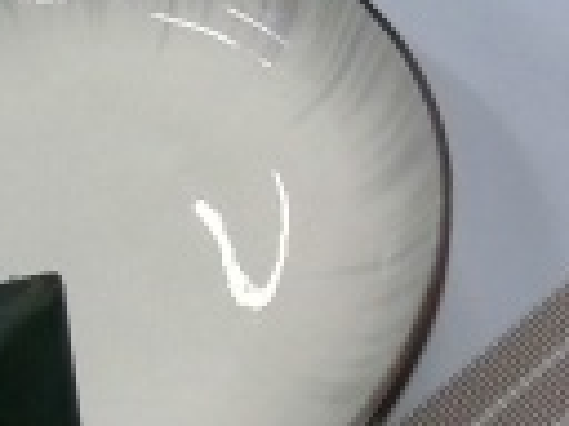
The camera is separated from the plate located at <15, 237> by 9.6 inches.
From the lens, pixel <260, 210> is about 9.3 inches away.
Pixel <95, 28> sits 10.7 inches from the camera.
